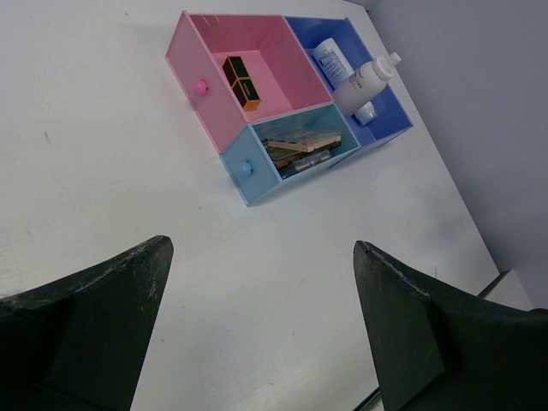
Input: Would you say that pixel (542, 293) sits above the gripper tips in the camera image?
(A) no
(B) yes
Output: (A)
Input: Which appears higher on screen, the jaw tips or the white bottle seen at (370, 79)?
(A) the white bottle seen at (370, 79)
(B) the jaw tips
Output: (A)
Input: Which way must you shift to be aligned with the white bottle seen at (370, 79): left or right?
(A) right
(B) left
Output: (A)
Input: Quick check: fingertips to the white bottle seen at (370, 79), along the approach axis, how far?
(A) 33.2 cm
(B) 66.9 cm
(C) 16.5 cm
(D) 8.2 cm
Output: (A)
